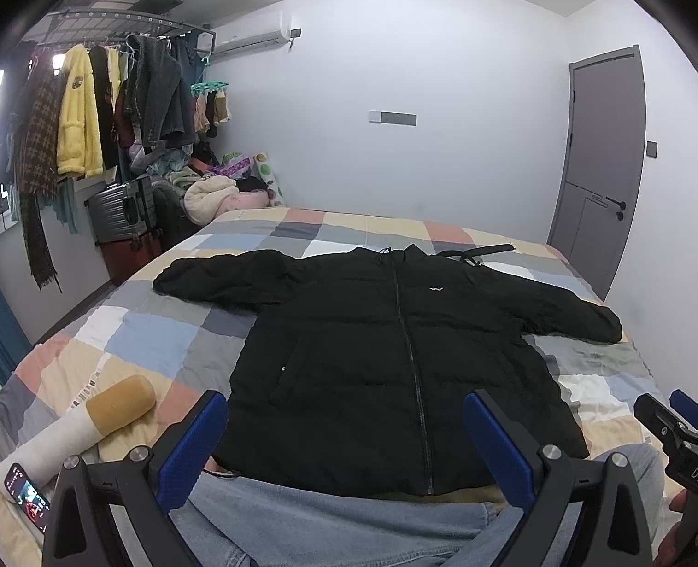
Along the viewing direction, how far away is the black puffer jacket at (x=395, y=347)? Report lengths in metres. about 0.490 metres
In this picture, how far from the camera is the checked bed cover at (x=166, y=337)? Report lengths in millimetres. about 542 millimetres
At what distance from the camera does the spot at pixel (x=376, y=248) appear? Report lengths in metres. about 0.995 metres
